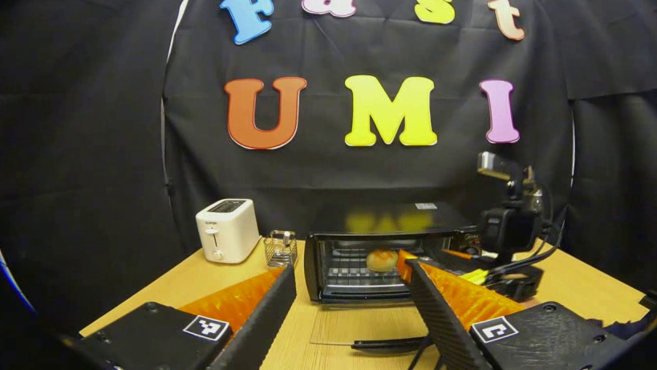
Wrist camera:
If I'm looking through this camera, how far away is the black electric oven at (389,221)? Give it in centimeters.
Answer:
51.3 cm
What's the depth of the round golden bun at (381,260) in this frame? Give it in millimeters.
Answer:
524 mm
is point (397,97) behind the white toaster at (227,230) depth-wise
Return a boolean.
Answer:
true
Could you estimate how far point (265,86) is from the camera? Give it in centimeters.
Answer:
88.3 cm
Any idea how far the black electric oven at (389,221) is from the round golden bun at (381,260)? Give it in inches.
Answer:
4.0 in
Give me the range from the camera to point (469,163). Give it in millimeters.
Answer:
845 mm
